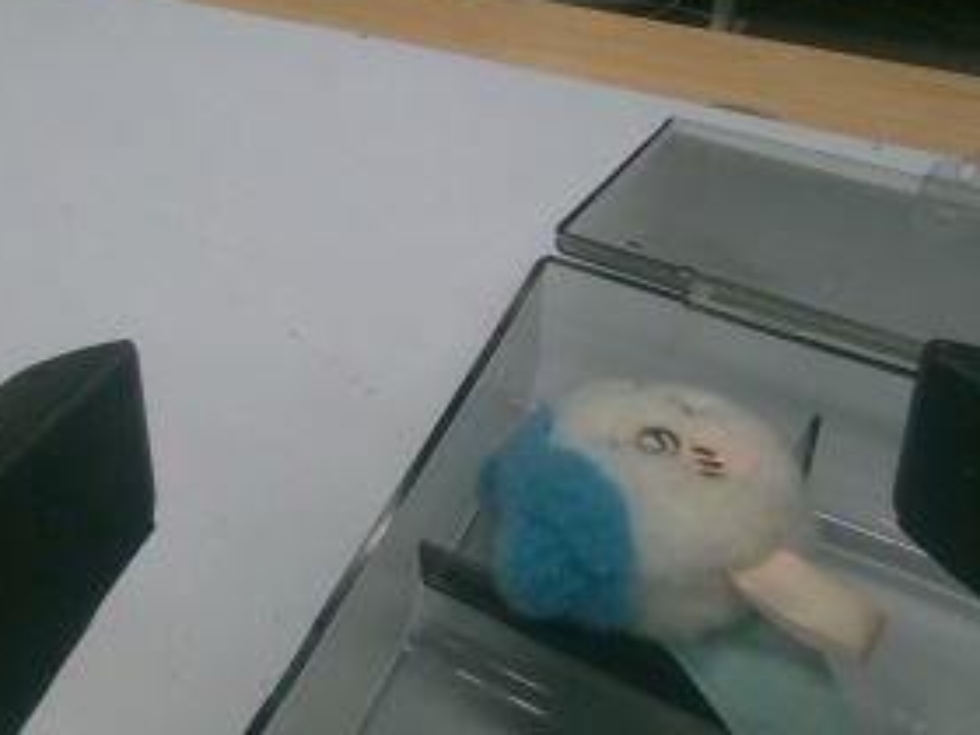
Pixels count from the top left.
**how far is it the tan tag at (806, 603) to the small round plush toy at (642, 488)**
2.7 cm.

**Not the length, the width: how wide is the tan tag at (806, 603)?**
1.0 cm.

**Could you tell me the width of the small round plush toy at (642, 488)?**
5.0 cm.

